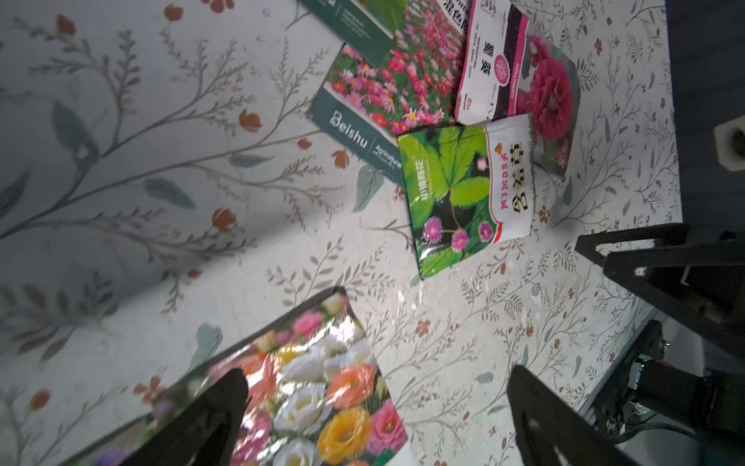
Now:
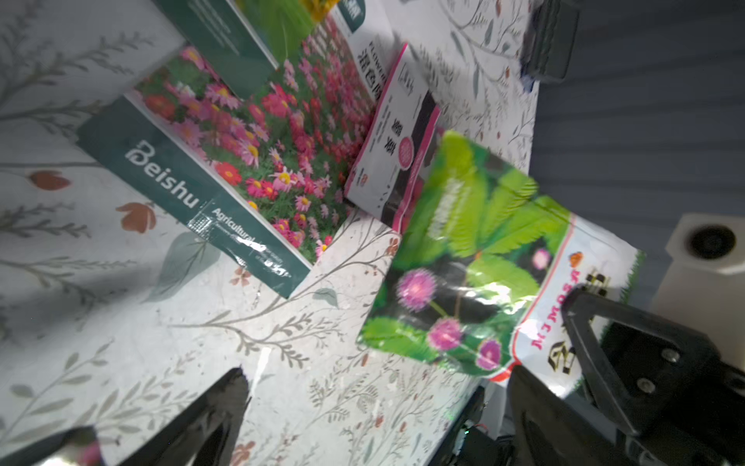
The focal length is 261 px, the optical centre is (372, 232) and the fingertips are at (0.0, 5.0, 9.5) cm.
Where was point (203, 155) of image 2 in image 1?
[364, 111]
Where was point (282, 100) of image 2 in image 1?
[400, 59]
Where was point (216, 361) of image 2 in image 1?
[395, 255]
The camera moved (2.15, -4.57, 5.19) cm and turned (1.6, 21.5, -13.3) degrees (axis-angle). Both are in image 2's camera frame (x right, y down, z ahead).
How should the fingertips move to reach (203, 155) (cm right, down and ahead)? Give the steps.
In image 1: (364, 111)
Lens distortion: small
Without the rotation = (364, 111) rotated by (-1.6, -21.5, 13.3) degrees = (292, 102)
Disparity in x = 292 - 203 = 89 px
Pixels from centre = 292 - 372 = -80 px
Depth = (focal length · move right - pixels from centre · move ahead) / disparity = (261 · 2.15 - (-80) · 5.19) / 89 = (561.15 - (-415.2)) / 89 = 976.35 / 89 = 11.0 cm
Right of the camera = (x - centre x) · depth / focal length = (203 - 372) · 11.0 / 261 = -7.1 cm
Down from the camera = (y - centre y) · depth / focal length = (155 - 232) · 11.0 / 261 = -3.2 cm
From the fingertips = (right, down, depth) - fingertips = (-7.1, -3.2, 11.0) - (0.0, 5.0, 9.5) = (-7.1, -8.2, 1.5) cm
Is that point where the fingertips would close? no
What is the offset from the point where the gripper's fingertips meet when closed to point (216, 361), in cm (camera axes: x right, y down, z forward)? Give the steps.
In image 1: (395, 255)
Lens distortion: small
Without the rotation = (395, 255) rotated by (-1.6, -21.5, 13.3) degrees = (288, 257)
Disparity in y = 257 - 361 = -104 px
Pixels from centre = 257 - 232 = 25 px
Depth = (focal length · move down - pixels from centre · move ahead) / disparity = (261 · (-4.57) - 25 · 5.19) / (-104) = (-1192.77 - 129.75) / (-104) = -1322.52 / (-104) = 12.7 cm
Right of the camera ≈ -7.6 cm
Down from the camera ≈ 5.8 cm
From the fingertips = (right, down, depth) - fingertips = (-7.6, 5.8, 12.7) - (0.0, 5.0, 9.5) = (-7.6, 0.8, 3.2) cm
Is that point where the fingertips would close? no
